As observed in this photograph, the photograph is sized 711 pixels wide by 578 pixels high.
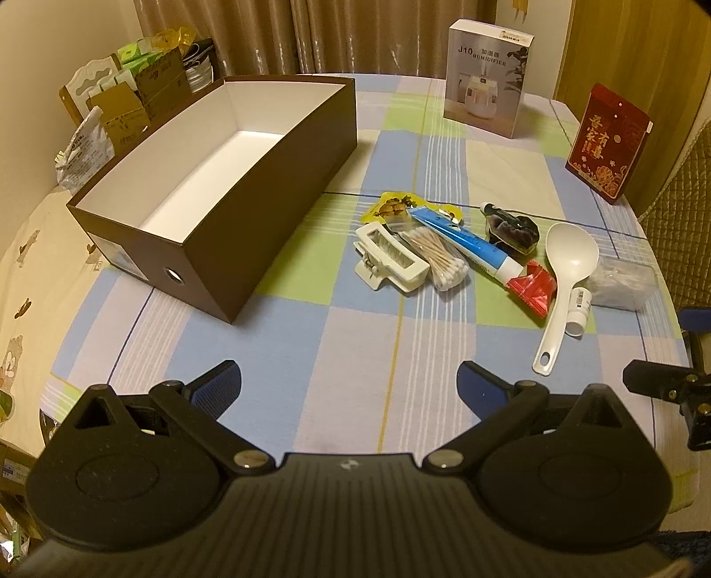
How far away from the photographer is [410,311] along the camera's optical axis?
0.320 metres

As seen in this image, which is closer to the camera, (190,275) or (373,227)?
(190,275)

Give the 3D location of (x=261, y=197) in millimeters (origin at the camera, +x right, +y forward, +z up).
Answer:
(-86, 305, 88)

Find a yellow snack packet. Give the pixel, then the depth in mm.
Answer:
(391,209), 382 mm

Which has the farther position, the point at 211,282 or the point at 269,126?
the point at 269,126

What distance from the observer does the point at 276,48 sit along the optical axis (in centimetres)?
127.8

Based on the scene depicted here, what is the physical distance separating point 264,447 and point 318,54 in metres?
1.664

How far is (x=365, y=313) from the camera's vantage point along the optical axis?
0.323 m

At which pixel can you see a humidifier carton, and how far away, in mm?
(487, 78), 433 mm

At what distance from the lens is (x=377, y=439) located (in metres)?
0.252

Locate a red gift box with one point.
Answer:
(607,142)

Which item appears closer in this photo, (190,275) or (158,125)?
(190,275)

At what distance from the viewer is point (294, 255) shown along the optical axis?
0.372 m

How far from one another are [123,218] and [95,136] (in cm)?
83.3

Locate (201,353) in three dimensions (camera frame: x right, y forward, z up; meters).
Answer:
(-0.150, 0.305, -0.066)

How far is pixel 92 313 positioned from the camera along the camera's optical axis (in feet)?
1.106

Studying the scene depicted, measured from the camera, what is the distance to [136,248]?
274mm

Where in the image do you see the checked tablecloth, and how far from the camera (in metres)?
(311, 338), 0.310 metres

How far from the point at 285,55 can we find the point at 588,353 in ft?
5.516

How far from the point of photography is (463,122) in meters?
0.527

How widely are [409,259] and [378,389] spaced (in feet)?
0.435

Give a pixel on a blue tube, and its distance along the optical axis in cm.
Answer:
[462,242], 33.3 cm

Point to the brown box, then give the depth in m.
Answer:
(249,196), 0.285 m
